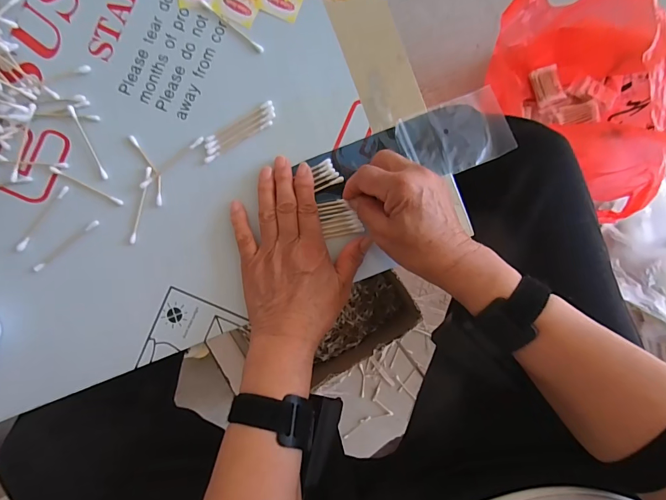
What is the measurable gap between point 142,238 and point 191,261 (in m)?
0.050

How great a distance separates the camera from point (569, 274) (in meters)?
0.331

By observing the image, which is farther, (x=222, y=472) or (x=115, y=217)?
(x=115, y=217)

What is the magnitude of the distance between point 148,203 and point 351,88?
0.219 metres

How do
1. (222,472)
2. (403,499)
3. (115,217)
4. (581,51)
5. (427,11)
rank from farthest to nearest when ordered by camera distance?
(427,11) → (581,51) → (115,217) → (403,499) → (222,472)

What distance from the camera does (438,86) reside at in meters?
0.815

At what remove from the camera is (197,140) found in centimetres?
35.5

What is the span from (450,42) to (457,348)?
0.759 m

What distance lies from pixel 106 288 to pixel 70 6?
0.864 ft

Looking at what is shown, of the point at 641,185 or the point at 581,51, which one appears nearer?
the point at 641,185

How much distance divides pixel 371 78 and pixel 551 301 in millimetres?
251

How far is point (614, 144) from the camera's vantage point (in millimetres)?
657

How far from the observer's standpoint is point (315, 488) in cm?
30.6

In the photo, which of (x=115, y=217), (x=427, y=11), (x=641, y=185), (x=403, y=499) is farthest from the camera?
(x=427, y=11)

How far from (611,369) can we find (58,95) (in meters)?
0.489

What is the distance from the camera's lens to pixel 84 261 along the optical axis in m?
0.352

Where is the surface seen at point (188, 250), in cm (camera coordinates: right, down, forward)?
(-13.7, 0.0, 36.0)

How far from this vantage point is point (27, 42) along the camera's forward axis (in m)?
0.349

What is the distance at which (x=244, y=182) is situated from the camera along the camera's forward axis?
360mm

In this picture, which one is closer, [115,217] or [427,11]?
[115,217]

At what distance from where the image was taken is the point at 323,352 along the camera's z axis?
0.746m

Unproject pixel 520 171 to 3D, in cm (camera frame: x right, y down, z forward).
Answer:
(17.6, -7.4, 35.9)

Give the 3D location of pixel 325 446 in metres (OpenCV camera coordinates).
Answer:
(-0.007, 0.165, 0.321)
